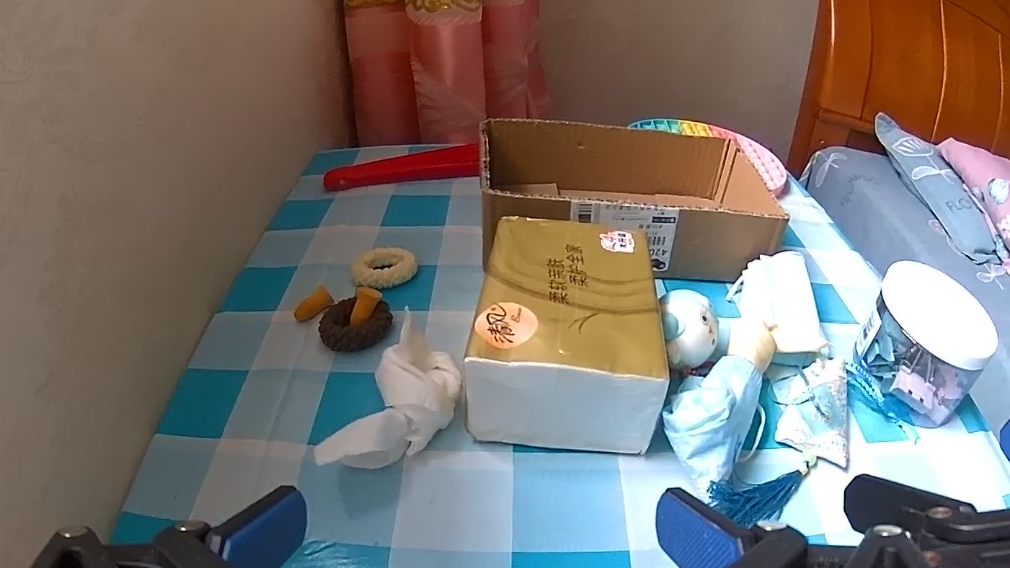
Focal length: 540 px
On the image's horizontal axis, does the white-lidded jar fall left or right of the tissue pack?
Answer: right
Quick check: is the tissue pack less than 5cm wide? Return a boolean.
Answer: False
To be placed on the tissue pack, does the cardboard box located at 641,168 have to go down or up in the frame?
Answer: down
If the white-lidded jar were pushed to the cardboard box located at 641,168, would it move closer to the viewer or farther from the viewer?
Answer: farther
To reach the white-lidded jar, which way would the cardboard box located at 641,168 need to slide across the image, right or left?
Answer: right
